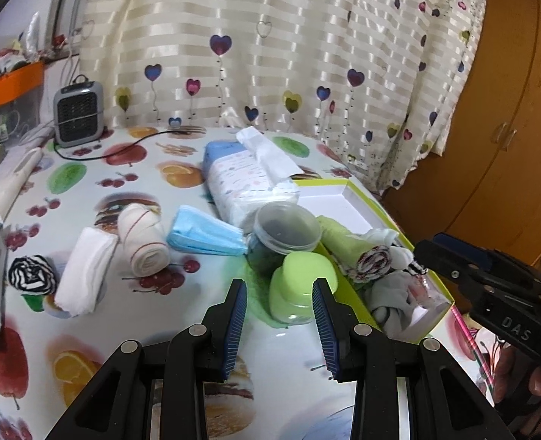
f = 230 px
(1) What's the distance from my viewpoint to the point at [275, 142]?
Solution: The range from the camera to the point at [275, 142] is 52.8 cm.
(2) Depth check: which is nearer the camera, the point at [251, 169] or the point at [435, 245]?
Solution: Of the point at [251, 169] and the point at [435, 245], nearest the camera position is the point at [435, 245].
(3) Can you measure the point at [347, 129] to the point at [275, 142]?
Solution: Straight-line distance, the point at [347, 129] to the point at [275, 142]: 42.4 cm.
(4) How far does the camera sit from the point at [355, 241]?
Solution: The photo places the point at [355, 241] at a depth of 23.2 cm.
(5) Judging from the image, how far is the point at [264, 333] from the point at [251, 169]?
Solution: The straight-line distance between the point at [264, 333] and the point at [251, 169] is 18.2 cm.
(6) Estimate the distance from the camera to the point at [347, 129].
Solution: Judging by eye, the point at [347, 129] is 80.4 cm from the camera.
(7) If I drew a straight line from the point at [435, 245] to the point at [232, 267], how long would it be?
Solution: The point at [435, 245] and the point at [232, 267] are 19.7 cm apart.
(8) How far off is the point at [232, 267] from whoever took this picture?
Solution: From the lens, the point at [232, 267] is about 24.9 cm away.
